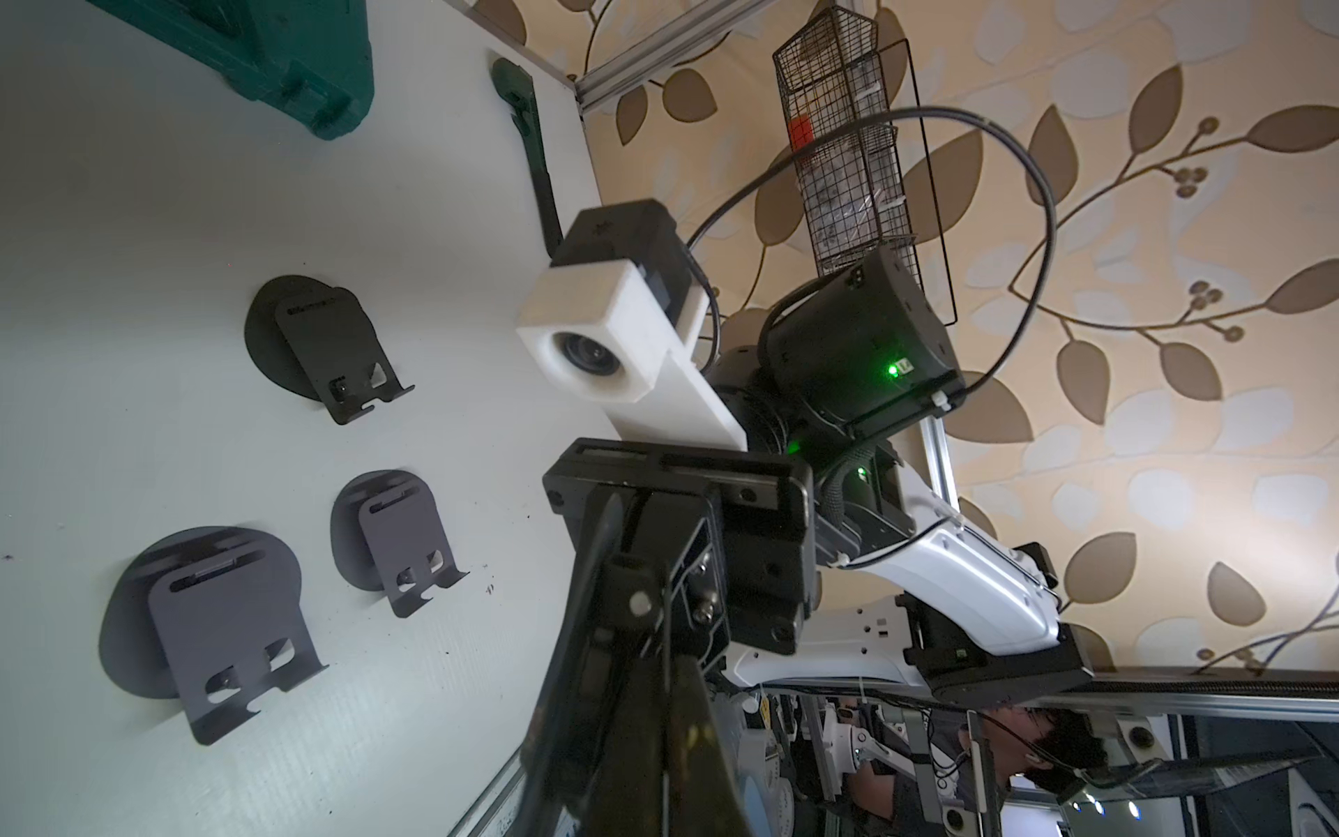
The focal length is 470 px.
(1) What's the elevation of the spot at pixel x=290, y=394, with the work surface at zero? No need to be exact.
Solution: approx. 0 centimetres
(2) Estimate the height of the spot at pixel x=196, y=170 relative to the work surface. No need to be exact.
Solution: approx. 0 centimetres
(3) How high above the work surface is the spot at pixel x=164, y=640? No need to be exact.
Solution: approx. 2 centimetres
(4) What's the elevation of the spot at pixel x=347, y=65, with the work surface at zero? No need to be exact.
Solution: approx. 6 centimetres
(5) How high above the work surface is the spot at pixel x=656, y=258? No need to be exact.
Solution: approx. 30 centimetres
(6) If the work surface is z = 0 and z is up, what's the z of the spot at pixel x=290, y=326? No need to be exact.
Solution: approx. 2 centimetres
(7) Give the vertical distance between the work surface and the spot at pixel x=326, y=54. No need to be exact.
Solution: approx. 6 centimetres
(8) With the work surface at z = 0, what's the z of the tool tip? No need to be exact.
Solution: approx. 31 centimetres
